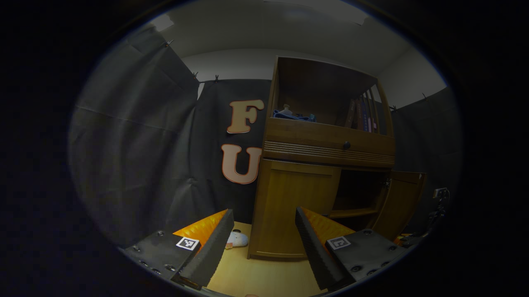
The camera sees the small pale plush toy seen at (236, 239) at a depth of 555 mm.
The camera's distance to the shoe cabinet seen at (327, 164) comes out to 408 mm.
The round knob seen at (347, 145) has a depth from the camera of 385 mm.
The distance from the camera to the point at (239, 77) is 1132 mm.
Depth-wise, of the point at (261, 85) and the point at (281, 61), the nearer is the point at (281, 61).
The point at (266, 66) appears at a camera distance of 1133 mm.
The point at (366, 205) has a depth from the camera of 466 mm.
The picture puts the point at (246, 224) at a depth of 930 mm.
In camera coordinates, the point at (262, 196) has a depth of 427 mm.
